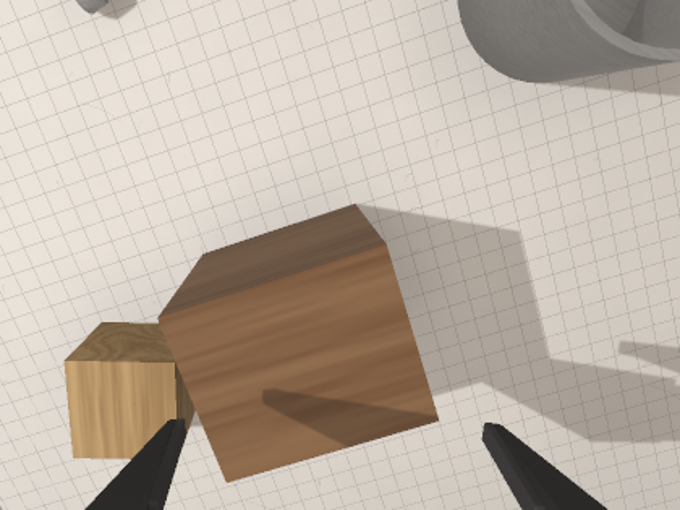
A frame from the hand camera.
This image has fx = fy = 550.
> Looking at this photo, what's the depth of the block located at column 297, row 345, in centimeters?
17.0
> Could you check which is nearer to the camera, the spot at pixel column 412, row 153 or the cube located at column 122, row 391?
cube located at column 122, row 391
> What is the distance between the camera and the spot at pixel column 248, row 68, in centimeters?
23.2
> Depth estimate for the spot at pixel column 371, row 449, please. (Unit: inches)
11.0
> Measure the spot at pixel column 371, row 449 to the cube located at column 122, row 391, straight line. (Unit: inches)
5.1
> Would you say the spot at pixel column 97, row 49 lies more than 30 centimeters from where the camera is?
No
